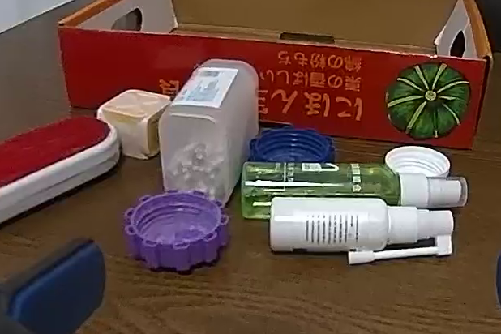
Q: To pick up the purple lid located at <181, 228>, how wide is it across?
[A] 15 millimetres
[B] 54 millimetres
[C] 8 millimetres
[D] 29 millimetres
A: [B] 54 millimetres
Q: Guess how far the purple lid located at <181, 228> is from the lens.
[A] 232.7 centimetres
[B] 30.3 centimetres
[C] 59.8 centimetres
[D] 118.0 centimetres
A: [B] 30.3 centimetres
